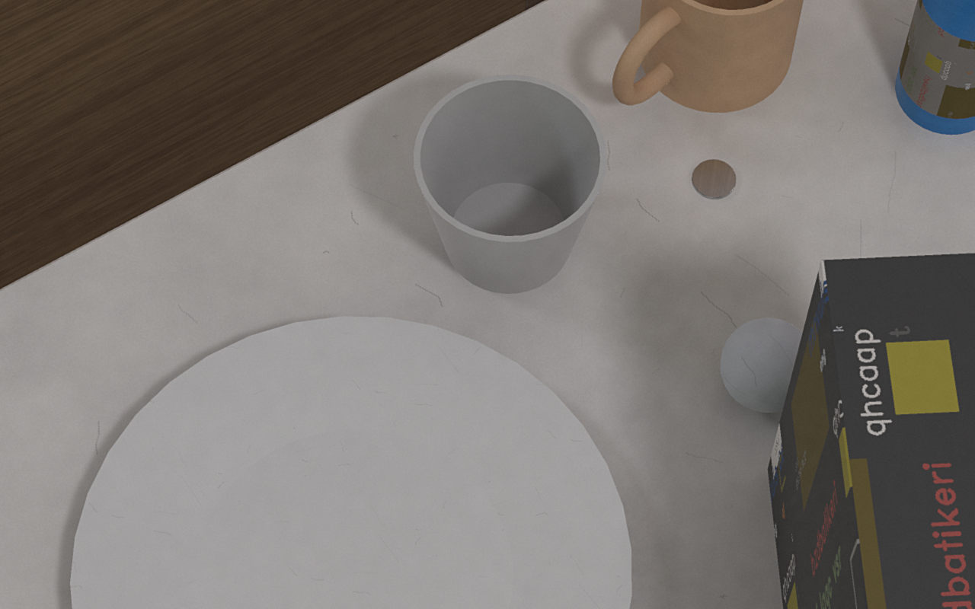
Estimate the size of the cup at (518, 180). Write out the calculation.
Actual size ≈ 9.7 cm
Endpoints: (477, 79), (557, 273)
Size in the image = sqrt((557 - 477)^2 + (273 - 79)^2) = 210 px
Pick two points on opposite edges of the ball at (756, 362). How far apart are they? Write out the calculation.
Actual size ≈ 4.1 cm
Endpoints: (745, 406), (768, 318)
Size in the image = sqrt((768 - 745)^2 + (406 - 318)^2) = 91 px
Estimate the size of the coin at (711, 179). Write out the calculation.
Actual size ≈ 2.1 cm
Endpoints: (692, 179), (736, 179)
Size in the image = 736 - 692 = 44 px
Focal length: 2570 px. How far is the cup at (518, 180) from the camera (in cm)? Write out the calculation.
Distance from the camera = focal length * actual size / size in the image = 2570 * 9.7 / 210 = 118.7 cm
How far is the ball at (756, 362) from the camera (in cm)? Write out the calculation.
Distance from the camera = focal length * actual size / size in the image = 2570 * 4.1 / 91 = 115.8 cm
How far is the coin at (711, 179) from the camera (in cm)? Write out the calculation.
Distance from the camera = focal length * actual size / size in the image = 2570 * 2.1 / 44 = 122.7 cm
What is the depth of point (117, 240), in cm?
120.9
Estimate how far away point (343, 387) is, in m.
1.164
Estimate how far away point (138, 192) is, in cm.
191.3
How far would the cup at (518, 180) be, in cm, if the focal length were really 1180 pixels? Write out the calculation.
Distance from the camera = focal length * actual size / size in the image = 1180 * 9.7 / 210 = 54.5 cm
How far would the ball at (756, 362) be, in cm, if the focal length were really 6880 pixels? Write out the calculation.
Distance from the camera = focal length * actual size / size in the image = 6880 * 4.1 / 91 = 310.0 cm
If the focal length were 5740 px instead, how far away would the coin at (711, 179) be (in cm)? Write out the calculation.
Distance from the camera = focal length * actual size / size in the image = 5740 * 2.1 / 44 = 274.0 cm
